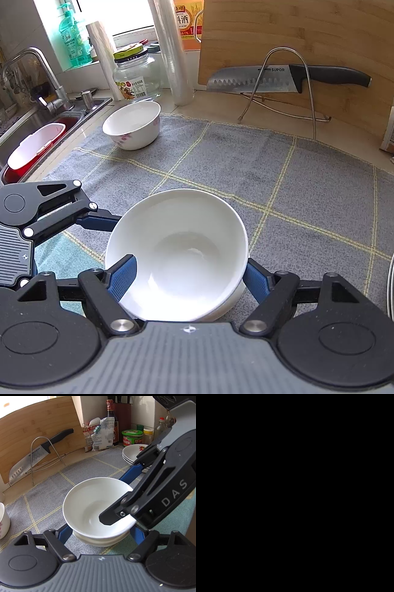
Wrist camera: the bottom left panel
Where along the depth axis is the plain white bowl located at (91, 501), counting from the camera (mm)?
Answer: 194 mm.
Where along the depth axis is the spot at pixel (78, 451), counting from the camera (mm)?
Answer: 514 mm.
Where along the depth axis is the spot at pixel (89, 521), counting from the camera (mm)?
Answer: 181 mm.
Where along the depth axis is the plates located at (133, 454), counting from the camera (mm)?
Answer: 402 mm.
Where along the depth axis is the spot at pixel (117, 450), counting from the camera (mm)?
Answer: 484 mm.
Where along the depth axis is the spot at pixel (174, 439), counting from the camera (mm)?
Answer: 80 mm.
